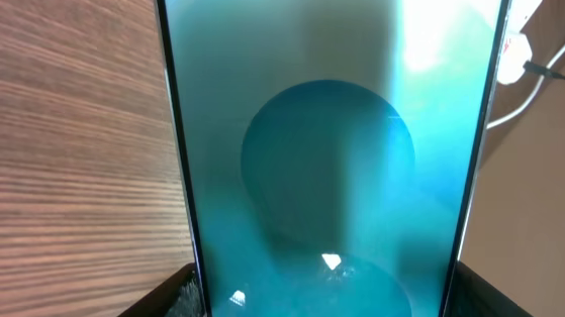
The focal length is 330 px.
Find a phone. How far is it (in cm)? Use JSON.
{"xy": [331, 75], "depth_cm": 7.1}
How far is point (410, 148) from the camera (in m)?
0.078
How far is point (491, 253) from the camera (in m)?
0.728
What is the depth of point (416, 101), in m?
0.074
